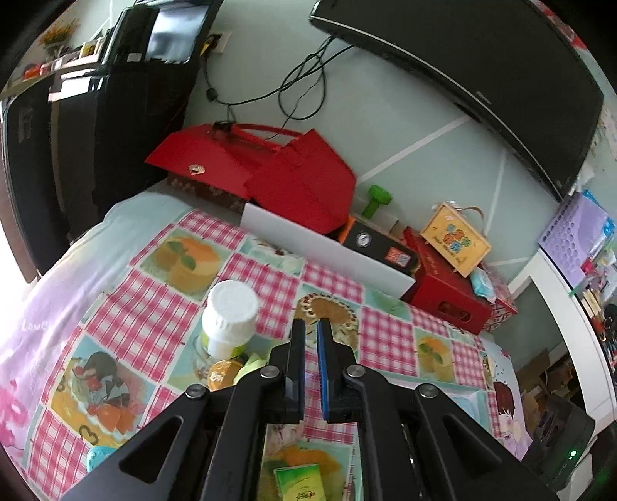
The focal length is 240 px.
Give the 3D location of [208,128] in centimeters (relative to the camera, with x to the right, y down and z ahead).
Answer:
(-30.1, -41.7, 58.7)

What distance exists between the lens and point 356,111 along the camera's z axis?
0.565 metres

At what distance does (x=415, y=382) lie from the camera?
31.6 cm

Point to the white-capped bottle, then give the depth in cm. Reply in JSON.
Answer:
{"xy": [230, 320], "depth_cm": 20.0}

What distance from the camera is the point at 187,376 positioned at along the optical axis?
229 mm

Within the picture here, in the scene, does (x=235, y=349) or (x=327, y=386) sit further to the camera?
(x=235, y=349)

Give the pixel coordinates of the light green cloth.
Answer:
[252,363]

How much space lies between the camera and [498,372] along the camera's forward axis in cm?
42.7

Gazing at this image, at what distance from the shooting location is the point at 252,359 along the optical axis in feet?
0.827

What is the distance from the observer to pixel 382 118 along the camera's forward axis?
22.18 inches

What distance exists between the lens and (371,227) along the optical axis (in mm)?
465

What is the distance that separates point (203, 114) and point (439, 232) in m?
0.840

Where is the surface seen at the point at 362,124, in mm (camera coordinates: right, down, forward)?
(159, -407, 586)

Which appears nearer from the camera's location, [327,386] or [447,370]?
[327,386]

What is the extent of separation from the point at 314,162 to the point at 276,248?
23.8 centimetres

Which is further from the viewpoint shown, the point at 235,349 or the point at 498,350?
the point at 498,350

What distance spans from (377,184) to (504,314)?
0.668 m

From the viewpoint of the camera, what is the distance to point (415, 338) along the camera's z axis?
41.3cm

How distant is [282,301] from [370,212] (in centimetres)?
46.9
